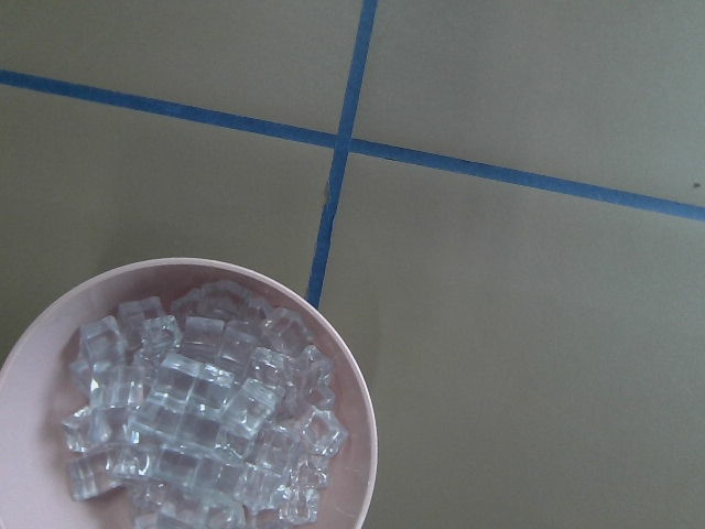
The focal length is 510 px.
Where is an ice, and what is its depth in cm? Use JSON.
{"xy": [91, 479], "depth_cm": 30.2}
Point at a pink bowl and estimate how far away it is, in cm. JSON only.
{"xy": [38, 393], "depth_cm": 28.6}
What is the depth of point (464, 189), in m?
0.369
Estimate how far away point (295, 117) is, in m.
0.364
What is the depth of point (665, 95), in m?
0.377
